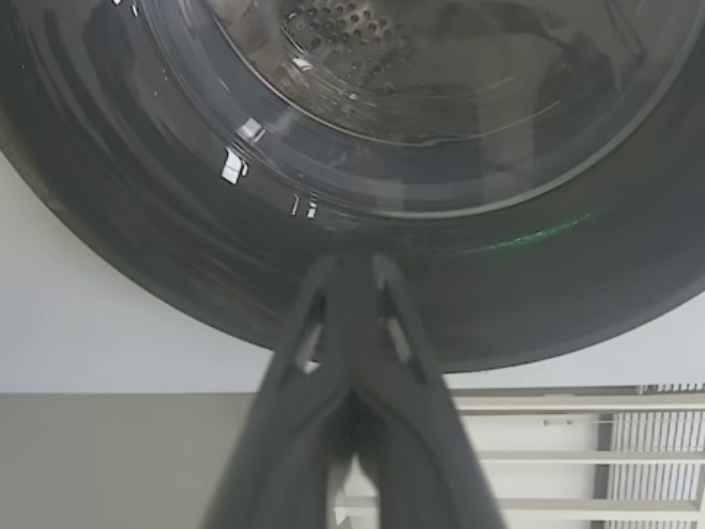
(1) I'd like the distance from the camera to the spot at pixel (3,214). (Unit: metres)
Solution: 0.474 m.
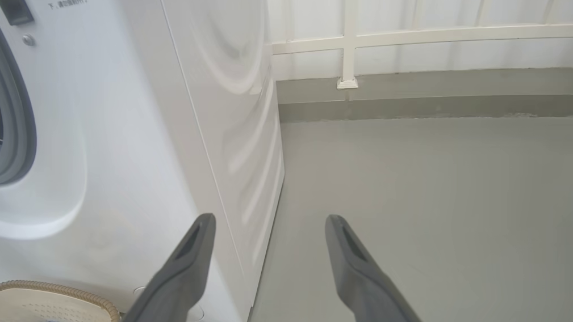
(2) I'd like the distance from the camera to the spot at pixel (189,275). (Unit: metres)
Solution: 0.076 m.
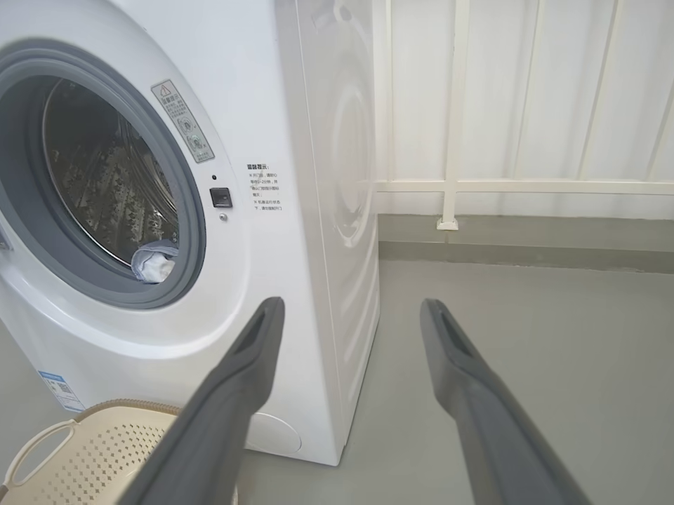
(3) I'd like the distance from the camera to the spot at pixel (192,251). (Unit: metres)
Solution: 0.433 m.
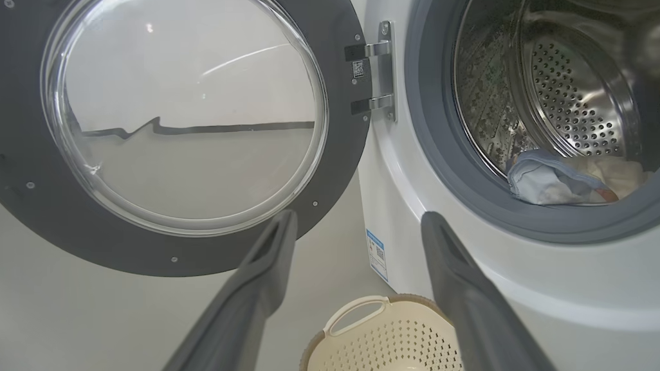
(4) I'd like the distance from the camera to the spot at pixel (257,100). (Unit: metres)
Solution: 0.435 m.
